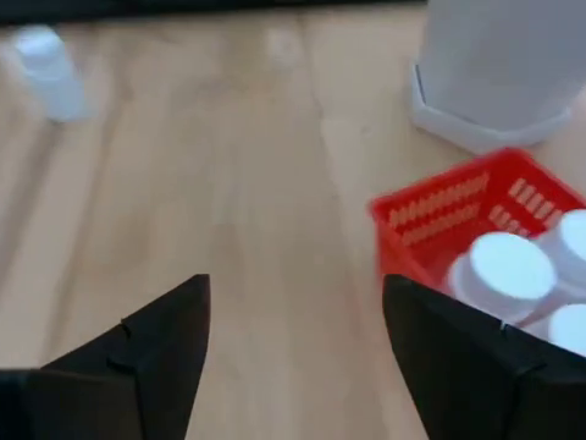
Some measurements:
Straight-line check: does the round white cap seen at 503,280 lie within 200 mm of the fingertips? yes
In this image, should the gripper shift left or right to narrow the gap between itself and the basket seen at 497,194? right
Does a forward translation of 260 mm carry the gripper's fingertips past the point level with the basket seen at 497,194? yes
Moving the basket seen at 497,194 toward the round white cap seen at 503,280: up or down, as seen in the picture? down
